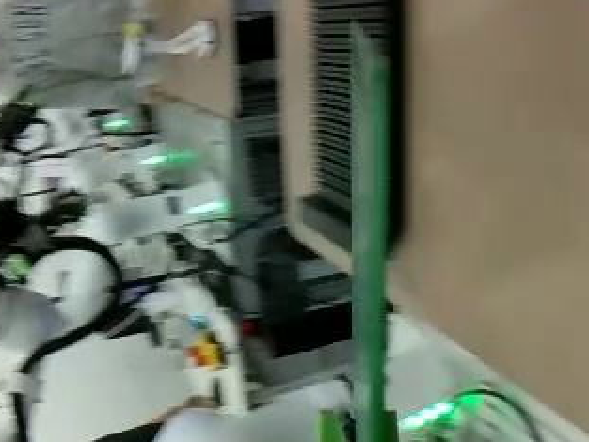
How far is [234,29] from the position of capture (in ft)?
5.47

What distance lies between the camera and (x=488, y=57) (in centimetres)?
51.6

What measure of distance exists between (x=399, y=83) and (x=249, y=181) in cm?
128.5

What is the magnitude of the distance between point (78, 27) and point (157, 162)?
0.65 metres

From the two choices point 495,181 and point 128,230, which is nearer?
point 495,181

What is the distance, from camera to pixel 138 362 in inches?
190.01

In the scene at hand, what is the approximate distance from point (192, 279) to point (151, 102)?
0.79m

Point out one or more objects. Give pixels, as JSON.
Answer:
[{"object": "PCB", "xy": [373, 213]}]

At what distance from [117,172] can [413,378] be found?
194.8cm

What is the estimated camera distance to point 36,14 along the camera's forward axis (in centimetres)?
251.3

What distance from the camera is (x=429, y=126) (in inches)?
24.13

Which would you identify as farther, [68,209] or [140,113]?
[140,113]

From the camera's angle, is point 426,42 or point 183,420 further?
point 183,420

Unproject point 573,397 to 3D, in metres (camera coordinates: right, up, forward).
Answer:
(0.213, -0.134, 0.476)

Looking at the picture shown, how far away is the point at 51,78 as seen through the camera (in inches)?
102.47

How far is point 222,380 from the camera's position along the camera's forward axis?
2.18 m

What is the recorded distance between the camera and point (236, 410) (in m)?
2.14

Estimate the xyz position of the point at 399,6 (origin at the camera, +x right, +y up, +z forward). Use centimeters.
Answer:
(9.7, 20.4, 61.5)
